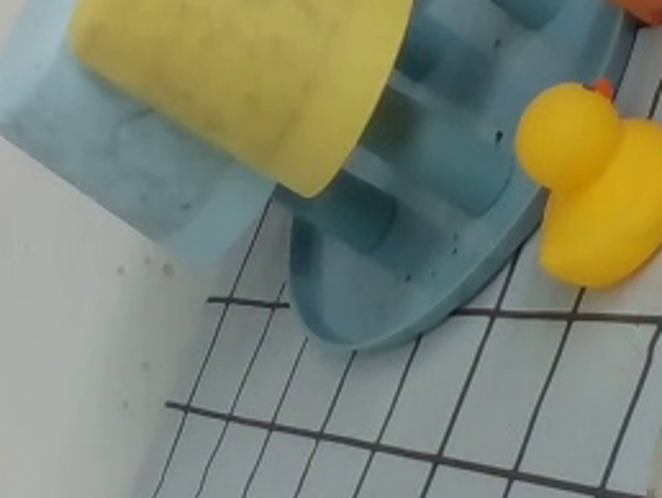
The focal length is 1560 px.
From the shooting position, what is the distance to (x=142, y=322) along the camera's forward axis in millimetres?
684

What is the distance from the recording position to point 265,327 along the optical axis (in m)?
0.64

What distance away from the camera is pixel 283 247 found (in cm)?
65.6

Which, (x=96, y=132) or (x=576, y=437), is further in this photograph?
(x=96, y=132)

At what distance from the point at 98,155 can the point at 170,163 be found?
0.88 inches

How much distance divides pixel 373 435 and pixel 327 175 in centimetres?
10.6

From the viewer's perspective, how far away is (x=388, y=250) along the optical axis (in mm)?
562

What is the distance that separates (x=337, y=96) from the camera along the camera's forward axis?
43.6 cm

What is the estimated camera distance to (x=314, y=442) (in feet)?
1.80

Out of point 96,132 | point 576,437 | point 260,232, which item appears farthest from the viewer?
point 260,232

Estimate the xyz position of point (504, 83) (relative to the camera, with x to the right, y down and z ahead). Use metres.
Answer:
(0.060, -0.057, 0.546)

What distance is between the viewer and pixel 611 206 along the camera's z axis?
41.9 cm

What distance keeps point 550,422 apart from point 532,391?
1.7cm

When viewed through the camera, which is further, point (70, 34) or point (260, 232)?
point (260, 232)

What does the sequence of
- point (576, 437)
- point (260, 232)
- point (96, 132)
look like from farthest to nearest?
1. point (260, 232)
2. point (96, 132)
3. point (576, 437)

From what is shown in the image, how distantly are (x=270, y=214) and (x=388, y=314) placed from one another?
154 millimetres

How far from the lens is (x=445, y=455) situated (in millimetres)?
471

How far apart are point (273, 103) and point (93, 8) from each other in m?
0.05

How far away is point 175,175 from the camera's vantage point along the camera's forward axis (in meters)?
0.51

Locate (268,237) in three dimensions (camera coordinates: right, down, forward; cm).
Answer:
(-2.7, -0.5, 67.5)

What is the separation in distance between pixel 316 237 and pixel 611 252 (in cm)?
21.3

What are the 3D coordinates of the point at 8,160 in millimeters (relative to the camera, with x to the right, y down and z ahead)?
(-131, -36, 654)

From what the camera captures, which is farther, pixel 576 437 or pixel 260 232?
pixel 260 232
